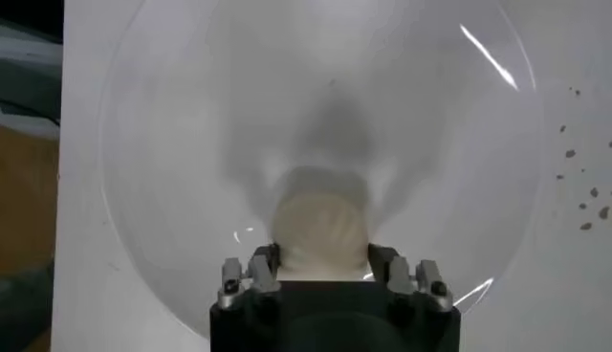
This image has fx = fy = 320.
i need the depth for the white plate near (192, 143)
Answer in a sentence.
The camera sees the white plate near (192, 143) at a depth of 22.5 cm.

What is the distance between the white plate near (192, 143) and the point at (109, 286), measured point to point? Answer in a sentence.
Measured in 3D, the distance from the white plate near (192, 143) to the point at (109, 286) is 12.9 cm.

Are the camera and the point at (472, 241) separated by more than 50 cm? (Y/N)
N

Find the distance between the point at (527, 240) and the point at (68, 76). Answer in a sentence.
distance from the point at (527, 240) to the point at (68, 76) is roughly 37.7 cm

